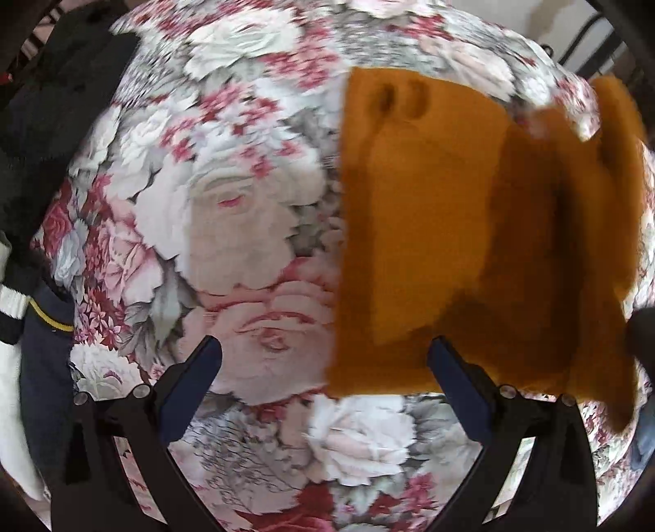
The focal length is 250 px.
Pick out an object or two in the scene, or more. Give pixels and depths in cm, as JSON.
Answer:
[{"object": "floral cloth", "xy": [229, 229], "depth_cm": 12.7}, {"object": "small mustard-orange knit garment", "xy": [430, 229], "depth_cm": 11.2}]

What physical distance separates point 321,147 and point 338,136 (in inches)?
0.46

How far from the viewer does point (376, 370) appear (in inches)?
4.27

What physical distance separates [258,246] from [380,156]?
77 mm

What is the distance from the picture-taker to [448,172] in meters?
0.113

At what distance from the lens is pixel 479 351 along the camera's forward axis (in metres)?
0.104

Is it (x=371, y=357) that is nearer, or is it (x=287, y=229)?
(x=371, y=357)

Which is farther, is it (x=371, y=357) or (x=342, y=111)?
(x=342, y=111)

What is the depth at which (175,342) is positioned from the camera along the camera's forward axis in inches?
4.85

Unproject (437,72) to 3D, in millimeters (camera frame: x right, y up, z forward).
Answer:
(78, 136, 121)

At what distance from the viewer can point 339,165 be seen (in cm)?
12.7

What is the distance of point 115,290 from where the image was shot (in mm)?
123

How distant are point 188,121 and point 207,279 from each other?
0.344 feet

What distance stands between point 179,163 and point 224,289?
0.083 meters

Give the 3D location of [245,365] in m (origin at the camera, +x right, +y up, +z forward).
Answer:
(-0.043, -0.052, 0.125)

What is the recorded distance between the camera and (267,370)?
0.125 m

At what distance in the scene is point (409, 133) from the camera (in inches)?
4.53
